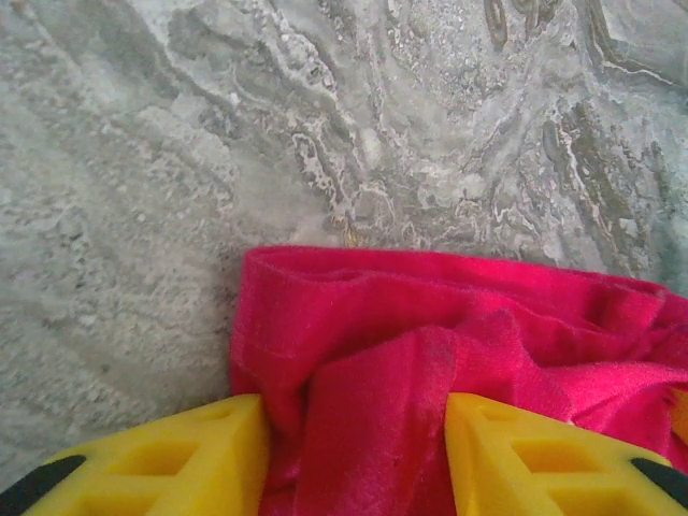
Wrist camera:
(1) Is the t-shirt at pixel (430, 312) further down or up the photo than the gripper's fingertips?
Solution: up
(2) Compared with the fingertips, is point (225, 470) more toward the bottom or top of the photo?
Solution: bottom
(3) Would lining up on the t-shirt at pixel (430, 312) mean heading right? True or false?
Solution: true
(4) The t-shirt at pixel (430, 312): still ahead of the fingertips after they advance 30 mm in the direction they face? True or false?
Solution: false
